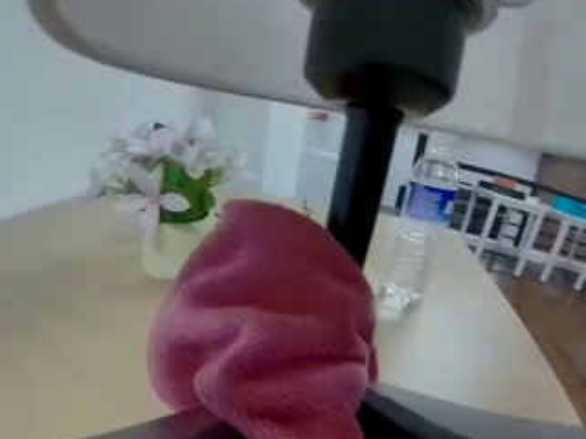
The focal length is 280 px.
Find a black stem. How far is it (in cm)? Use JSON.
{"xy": [362, 182], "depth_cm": 8.1}
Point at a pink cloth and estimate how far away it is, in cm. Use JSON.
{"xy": [269, 355], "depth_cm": 6.7}
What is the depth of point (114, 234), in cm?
43.2
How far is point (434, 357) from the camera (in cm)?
26.8
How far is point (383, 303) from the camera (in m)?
0.354
